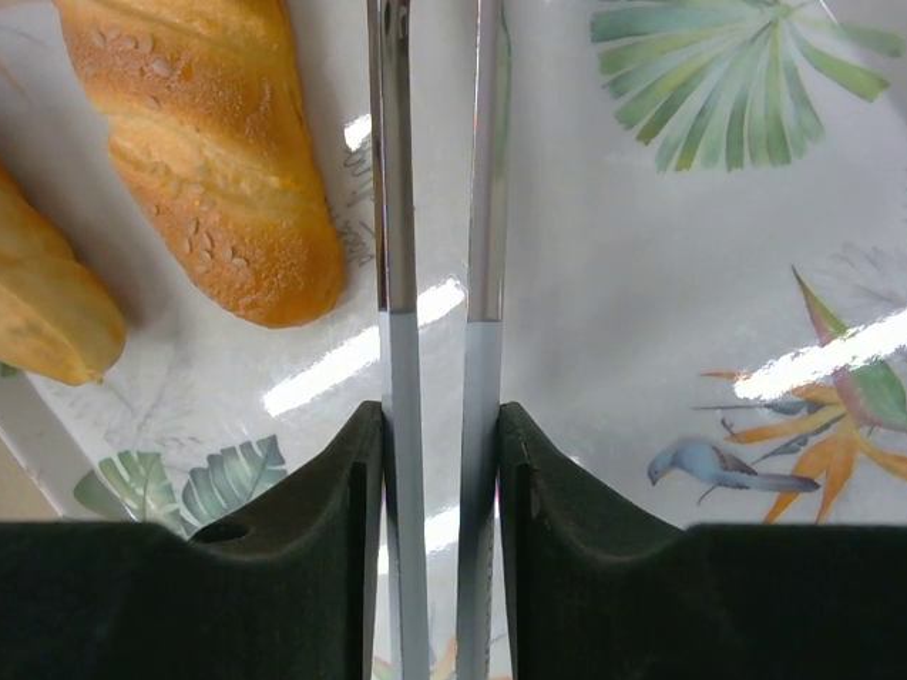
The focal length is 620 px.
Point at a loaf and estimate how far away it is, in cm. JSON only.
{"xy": [184, 63], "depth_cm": 15.5}
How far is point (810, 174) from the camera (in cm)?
15.1
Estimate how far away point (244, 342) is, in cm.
20.9
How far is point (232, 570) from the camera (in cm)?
4.4
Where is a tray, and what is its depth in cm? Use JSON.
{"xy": [759, 253], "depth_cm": 15.8}
